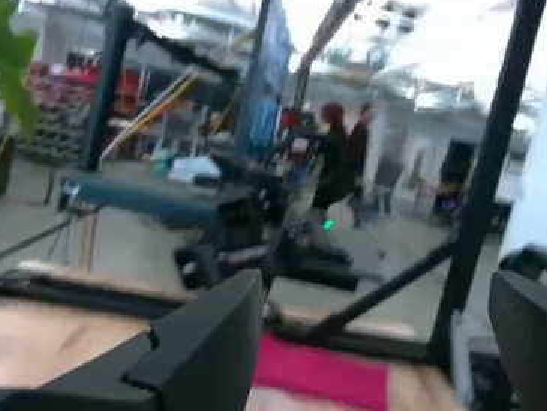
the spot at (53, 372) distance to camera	62.4 cm
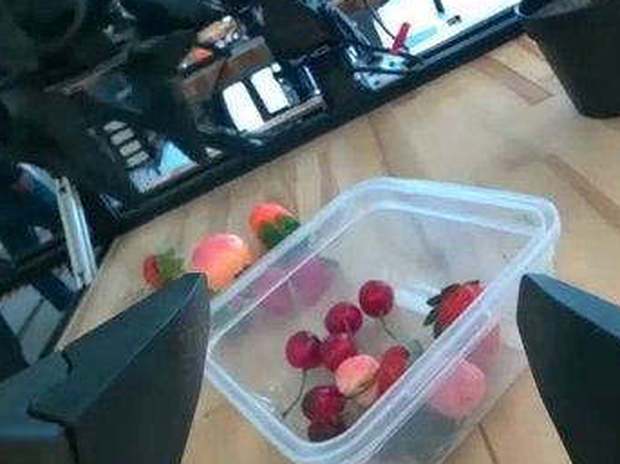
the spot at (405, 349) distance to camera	33.1 cm
